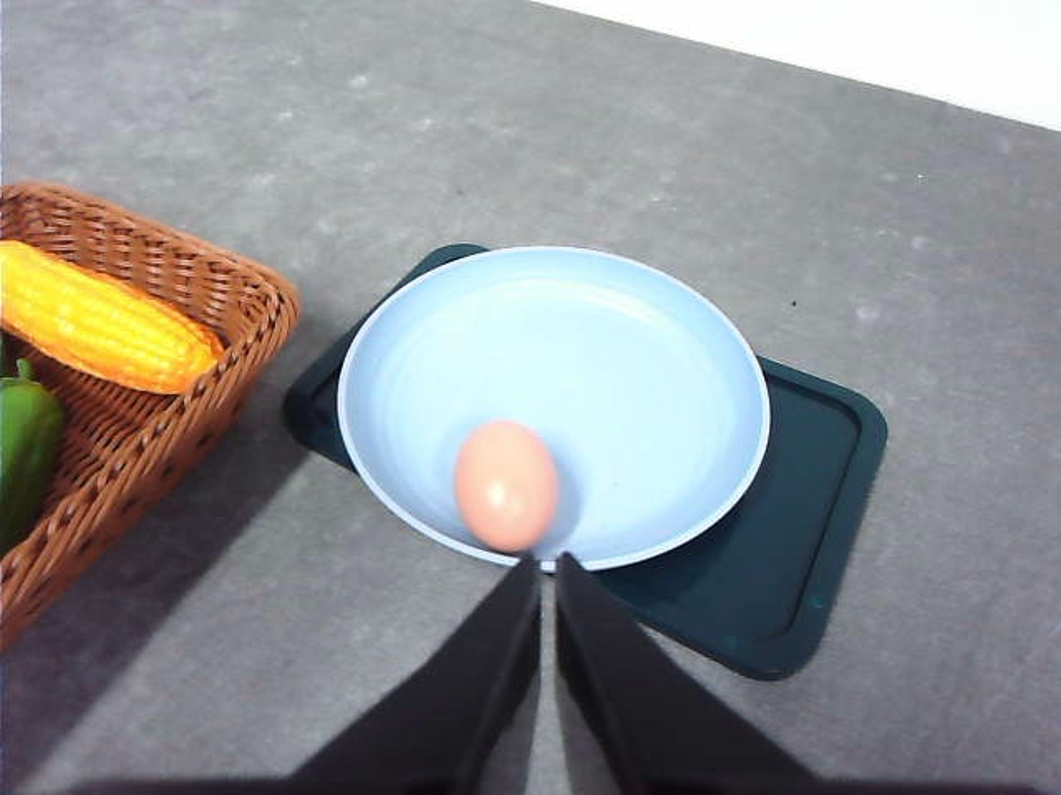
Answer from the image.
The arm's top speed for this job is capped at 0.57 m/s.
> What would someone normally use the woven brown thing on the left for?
Holding or carrying items
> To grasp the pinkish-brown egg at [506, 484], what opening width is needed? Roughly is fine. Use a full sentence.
The width across the pinkish-brown egg at [506, 484] works out to 42 millimeters.
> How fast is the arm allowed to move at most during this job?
The arm may move at up to 0.57 m/s.
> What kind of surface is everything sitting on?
A mottled grey surface
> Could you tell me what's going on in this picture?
A dark gripper reaches toward a pale blue plate holding an egg, which rests on a dark tray beside a wicker basket with corn and a green vegetable.
